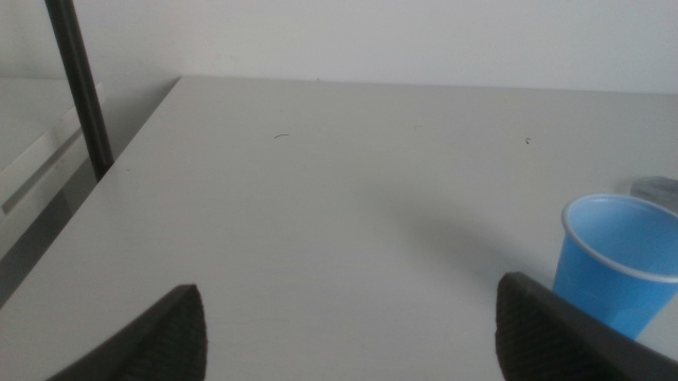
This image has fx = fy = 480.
(1) Checking: how far is the dark rod at pixel column 95, row 135 from my camera right now?
Solution: 416 mm
(2) The dark rod at pixel column 95, row 135: left or right of the hand?
Solution: left
